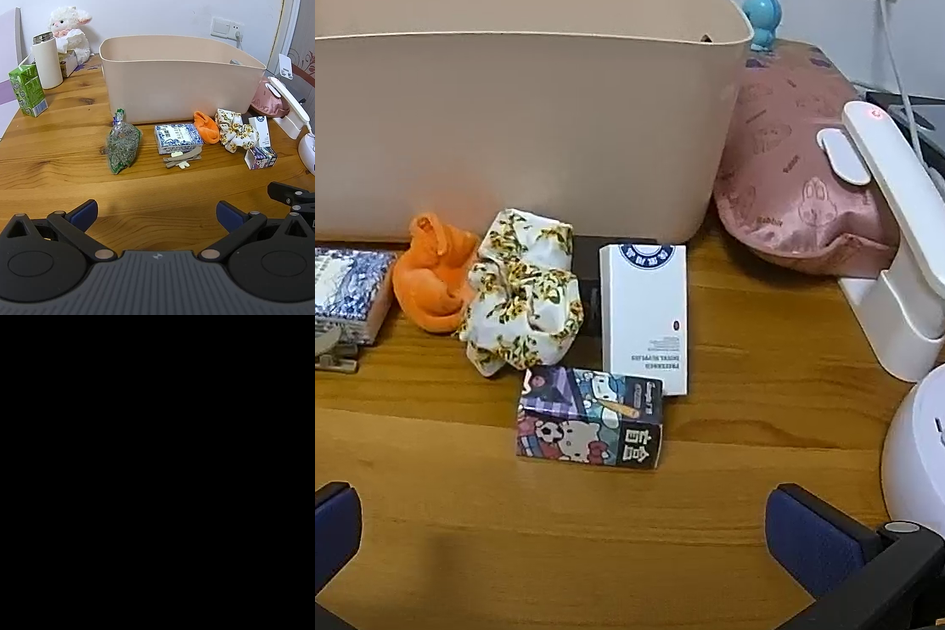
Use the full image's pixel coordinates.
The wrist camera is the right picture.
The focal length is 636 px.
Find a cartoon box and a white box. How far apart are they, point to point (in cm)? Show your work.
Cartoon box: at (589, 418), depth ~ 21.7 cm
White box: at (644, 316), depth ~ 24.5 cm
Gap across the image ~ 4.2 cm
Depth gap = 24.5 - 21.7 = 2.8 cm
Distance = sqrt(gap across the image**2 + depth gap**2) = sqrt(4.2**2 + 2.8**2) = 5.0 cm
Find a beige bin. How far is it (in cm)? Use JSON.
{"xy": [449, 129], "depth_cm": 26.2}
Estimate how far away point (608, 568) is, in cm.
20.1
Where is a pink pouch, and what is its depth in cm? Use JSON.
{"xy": [797, 189], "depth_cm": 29.4}
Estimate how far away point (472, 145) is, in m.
0.27
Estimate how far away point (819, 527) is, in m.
0.11
